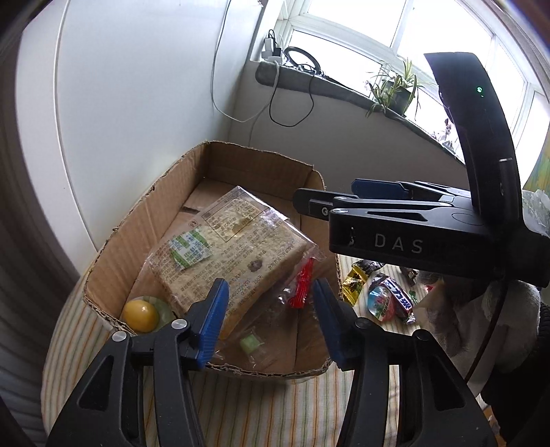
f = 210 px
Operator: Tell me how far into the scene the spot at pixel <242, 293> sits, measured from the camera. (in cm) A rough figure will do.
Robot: Around 14 cm.
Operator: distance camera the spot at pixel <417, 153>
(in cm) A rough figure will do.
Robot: Roughly 61 cm.
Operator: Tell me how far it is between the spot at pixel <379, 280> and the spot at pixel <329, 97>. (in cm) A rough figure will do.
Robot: About 58 cm.
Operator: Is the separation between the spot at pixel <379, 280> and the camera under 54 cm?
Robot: Yes
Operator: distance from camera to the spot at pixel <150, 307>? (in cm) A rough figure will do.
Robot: 14 cm or so.
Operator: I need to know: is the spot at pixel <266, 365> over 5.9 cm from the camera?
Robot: Yes
